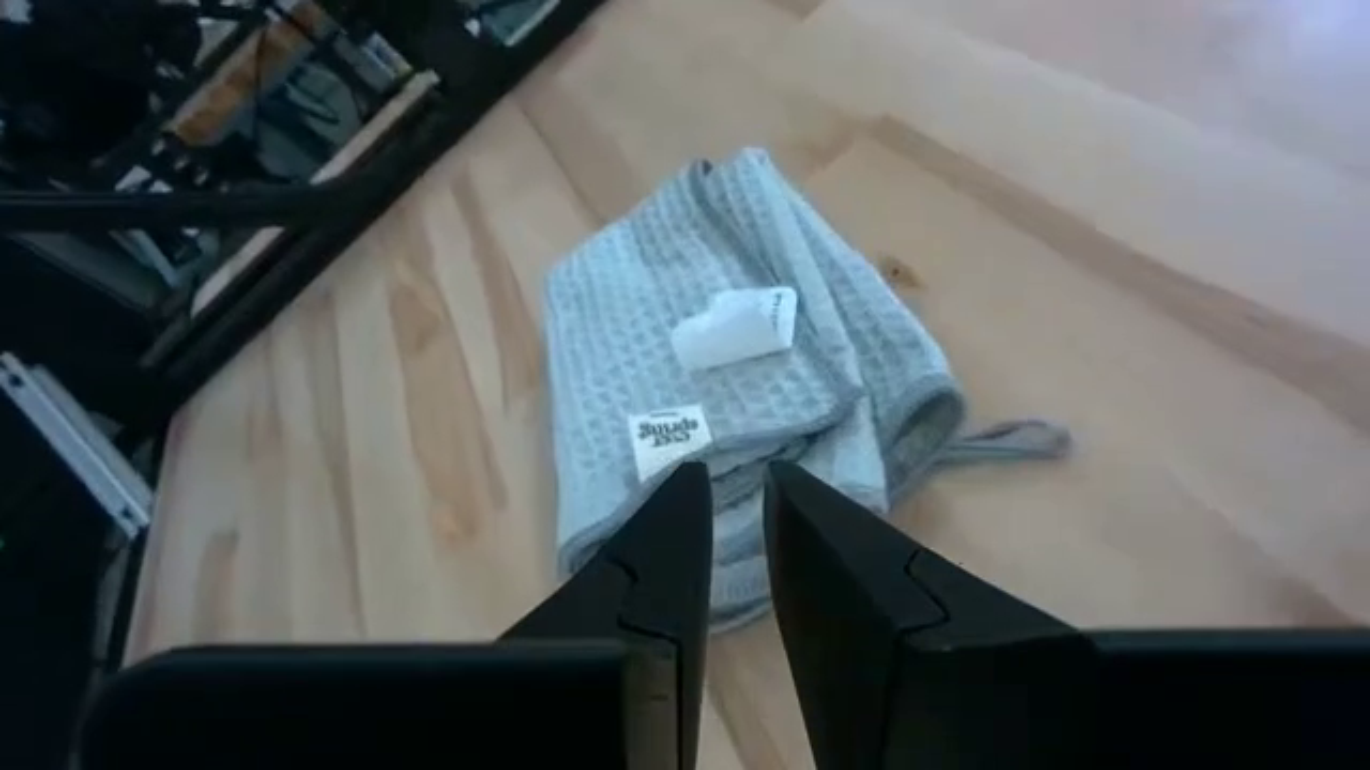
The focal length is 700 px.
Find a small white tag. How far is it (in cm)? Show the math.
Position in the image: (668, 430)
Edges: (634, 449), (709, 432)
Span in pixels = √((709 - 634)² + (449 - 432)²) = 77 px
Physical span ≈ 2.3 cm
Depth = focal length × physical span / span in pixels = 700 × 2.3 / 77 = 20.9 cm
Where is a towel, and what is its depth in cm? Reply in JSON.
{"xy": [844, 405], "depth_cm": 19.4}
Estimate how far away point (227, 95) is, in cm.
127.7
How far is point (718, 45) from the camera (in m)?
0.379
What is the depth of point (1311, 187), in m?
0.181
